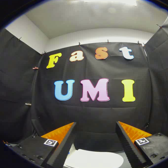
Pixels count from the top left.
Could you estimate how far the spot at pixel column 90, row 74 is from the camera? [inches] Close to 40.5in.
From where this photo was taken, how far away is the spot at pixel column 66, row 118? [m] Estimated at 0.923m.
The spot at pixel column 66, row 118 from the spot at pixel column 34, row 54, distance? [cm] The distance is about 159.8cm.
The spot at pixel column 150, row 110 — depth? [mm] About 649mm from the camera.
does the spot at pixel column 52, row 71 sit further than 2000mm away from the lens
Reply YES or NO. NO
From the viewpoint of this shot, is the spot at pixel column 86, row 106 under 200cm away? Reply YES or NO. YES
